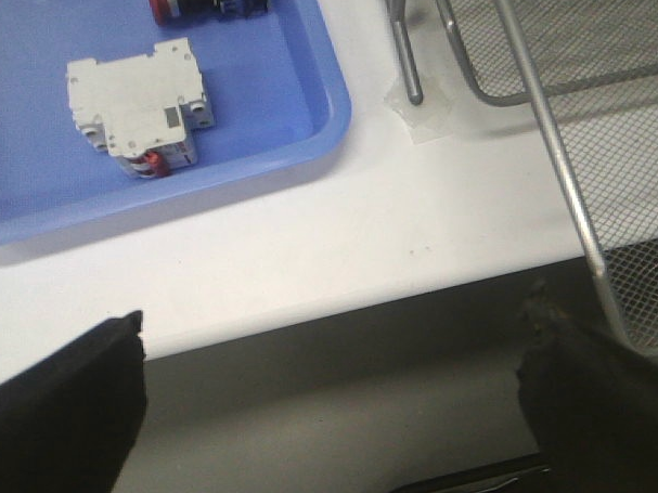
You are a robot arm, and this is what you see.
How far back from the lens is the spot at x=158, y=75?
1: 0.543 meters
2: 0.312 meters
2
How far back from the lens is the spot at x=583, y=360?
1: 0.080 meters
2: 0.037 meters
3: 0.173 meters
1
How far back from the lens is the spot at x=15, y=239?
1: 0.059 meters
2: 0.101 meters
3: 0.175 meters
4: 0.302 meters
4
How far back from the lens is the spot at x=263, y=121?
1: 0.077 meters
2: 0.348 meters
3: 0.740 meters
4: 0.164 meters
2
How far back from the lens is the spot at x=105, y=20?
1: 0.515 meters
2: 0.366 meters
2
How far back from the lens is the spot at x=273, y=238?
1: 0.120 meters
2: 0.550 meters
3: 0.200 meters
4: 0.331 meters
4
